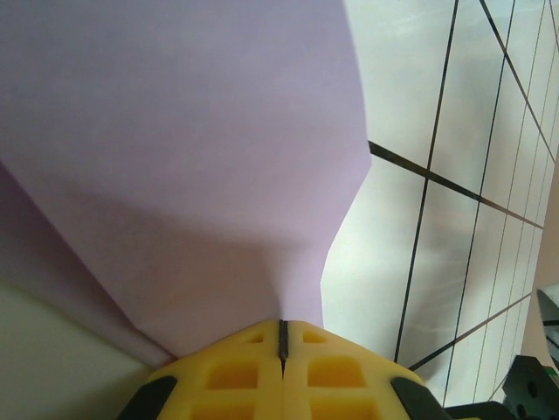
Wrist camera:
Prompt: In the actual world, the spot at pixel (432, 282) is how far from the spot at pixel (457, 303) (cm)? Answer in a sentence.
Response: The real-world distance between the spot at pixel (432, 282) and the spot at pixel (457, 303) is approximately 6.0 cm.

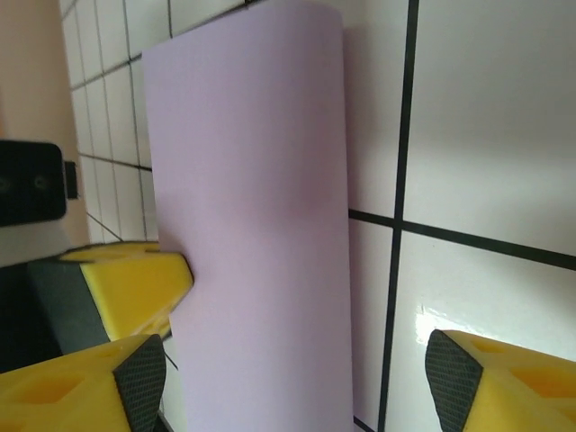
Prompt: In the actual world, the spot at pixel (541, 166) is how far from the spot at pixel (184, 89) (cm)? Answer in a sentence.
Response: The real-world distance between the spot at pixel (541, 166) and the spot at pixel (184, 89) is approximately 12.2 cm.

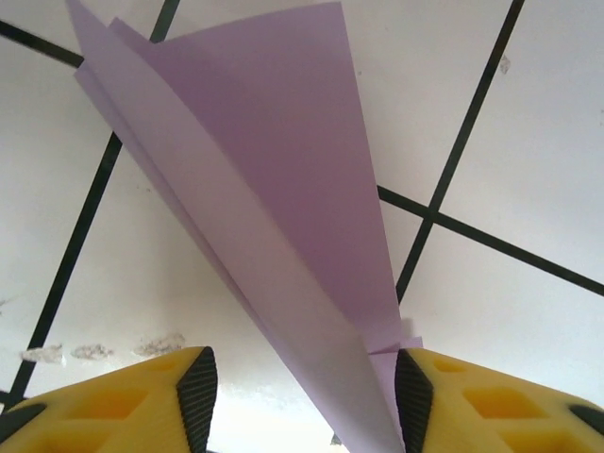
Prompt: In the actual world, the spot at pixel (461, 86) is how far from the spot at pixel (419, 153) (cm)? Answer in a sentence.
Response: The real-world distance between the spot at pixel (461, 86) and the spot at pixel (419, 153) is approximately 2.6 cm.

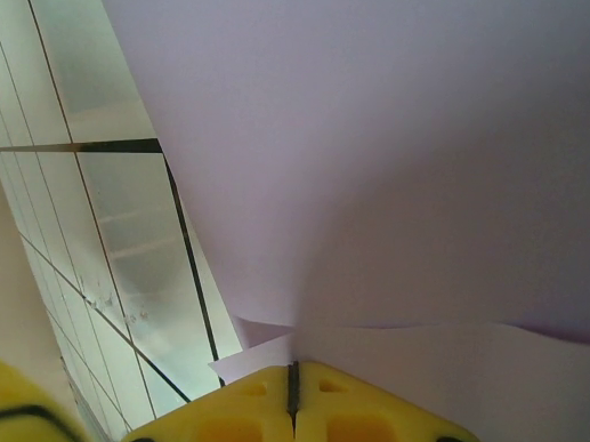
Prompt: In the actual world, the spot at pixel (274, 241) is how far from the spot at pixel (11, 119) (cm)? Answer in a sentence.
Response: The real-world distance between the spot at pixel (274, 241) and the spot at pixel (11, 119) is approximately 30.0 cm.

